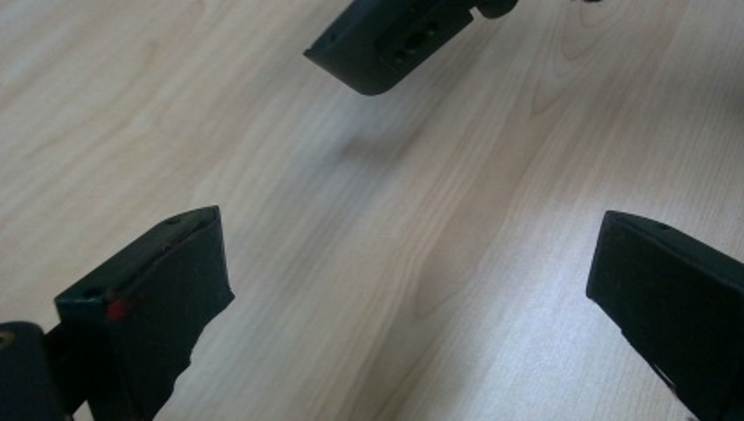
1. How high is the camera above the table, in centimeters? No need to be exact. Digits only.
18
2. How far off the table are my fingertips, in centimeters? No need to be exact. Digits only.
7
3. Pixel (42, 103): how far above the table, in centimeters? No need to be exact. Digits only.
0
